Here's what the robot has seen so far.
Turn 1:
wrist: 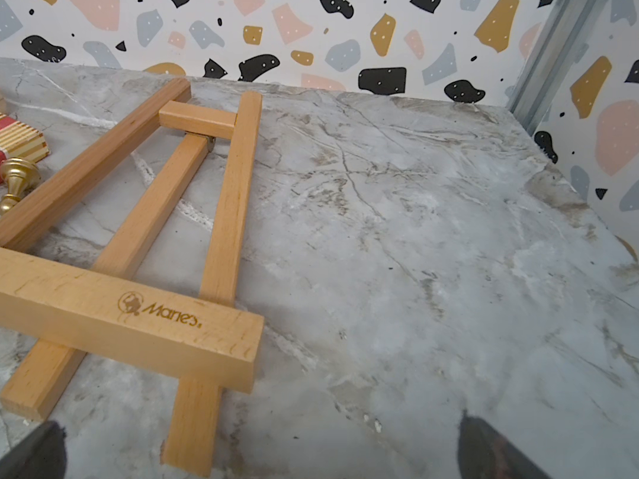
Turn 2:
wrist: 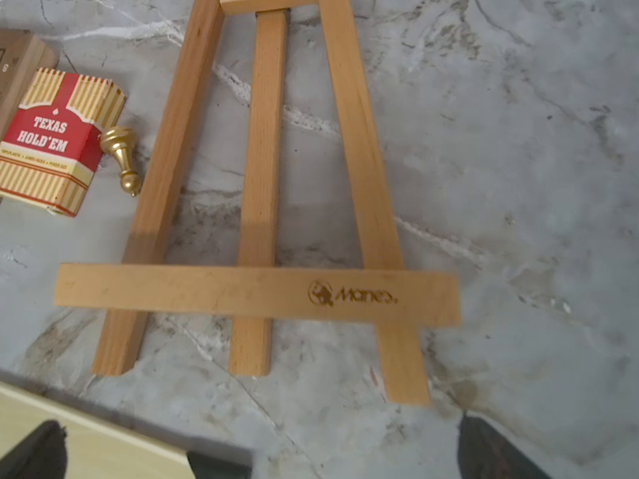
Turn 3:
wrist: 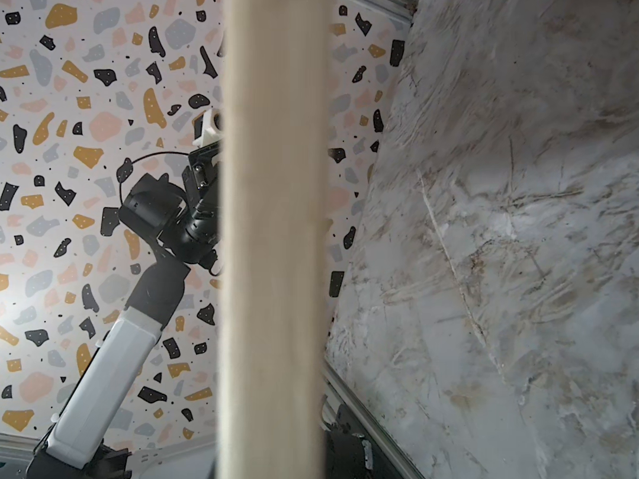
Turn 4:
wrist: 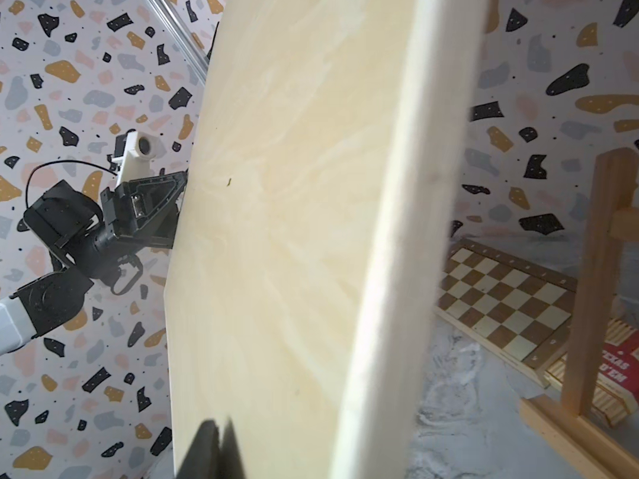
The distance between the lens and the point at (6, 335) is 41 centimetres.
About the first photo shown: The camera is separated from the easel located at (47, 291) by 16 centimetres.
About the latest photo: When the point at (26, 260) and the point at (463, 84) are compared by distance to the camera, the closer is the point at (463, 84).
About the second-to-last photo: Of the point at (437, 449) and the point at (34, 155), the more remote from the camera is the point at (34, 155).
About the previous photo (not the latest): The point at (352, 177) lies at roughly 90 centimetres from the camera.
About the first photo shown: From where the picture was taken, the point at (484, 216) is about 33 centimetres away.
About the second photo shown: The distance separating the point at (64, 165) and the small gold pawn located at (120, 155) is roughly 4 centimetres.
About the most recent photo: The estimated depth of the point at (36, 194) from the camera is 71 centimetres.
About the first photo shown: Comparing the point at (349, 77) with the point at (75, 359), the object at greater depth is the point at (349, 77).
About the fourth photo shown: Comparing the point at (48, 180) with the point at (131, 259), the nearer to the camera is the point at (131, 259).
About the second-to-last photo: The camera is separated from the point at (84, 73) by 70 centimetres.
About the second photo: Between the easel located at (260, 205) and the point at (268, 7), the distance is 13 centimetres.
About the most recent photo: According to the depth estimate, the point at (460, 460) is 47 centimetres from the camera.
